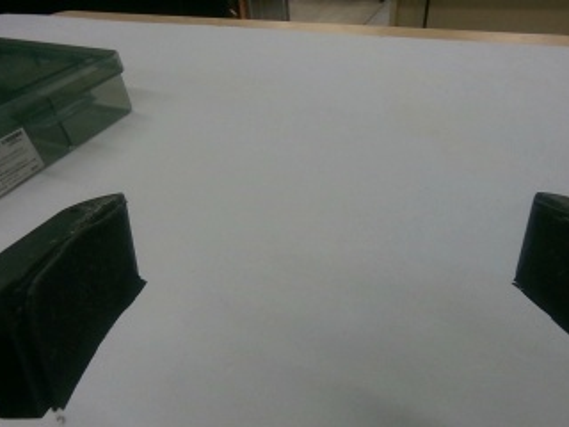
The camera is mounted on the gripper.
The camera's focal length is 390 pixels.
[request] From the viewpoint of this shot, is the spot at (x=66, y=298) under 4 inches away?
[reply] yes
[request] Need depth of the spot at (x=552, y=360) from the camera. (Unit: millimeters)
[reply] I'd say 133 millimeters.
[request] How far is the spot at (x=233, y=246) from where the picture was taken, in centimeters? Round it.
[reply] 19 centimeters.
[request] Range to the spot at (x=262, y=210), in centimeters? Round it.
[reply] I'd say 21 centimeters.
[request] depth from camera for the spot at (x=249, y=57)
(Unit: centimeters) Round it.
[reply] Looks like 39 centimeters.
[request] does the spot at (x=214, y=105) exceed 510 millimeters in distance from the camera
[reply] no
